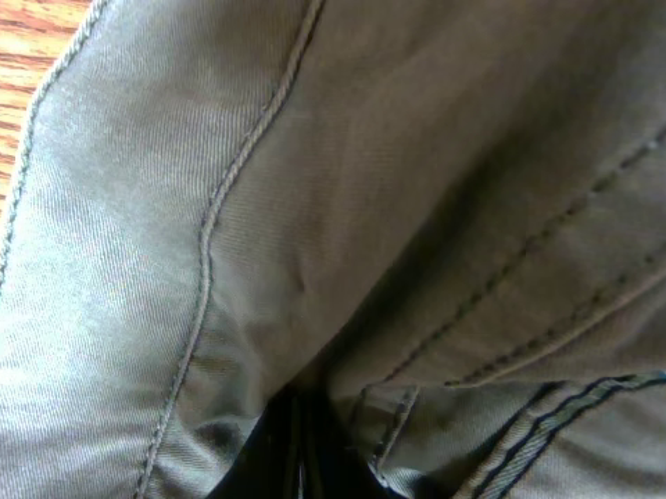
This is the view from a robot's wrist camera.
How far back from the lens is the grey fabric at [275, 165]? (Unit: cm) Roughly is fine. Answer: Around 8 cm
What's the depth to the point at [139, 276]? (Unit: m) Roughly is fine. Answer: Around 0.09 m
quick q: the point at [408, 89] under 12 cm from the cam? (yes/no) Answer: Yes
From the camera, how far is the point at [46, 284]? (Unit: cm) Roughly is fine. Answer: Around 10 cm
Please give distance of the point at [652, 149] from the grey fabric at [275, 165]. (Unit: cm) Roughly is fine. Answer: Around 6 cm
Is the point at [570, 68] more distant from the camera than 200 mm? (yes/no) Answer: No
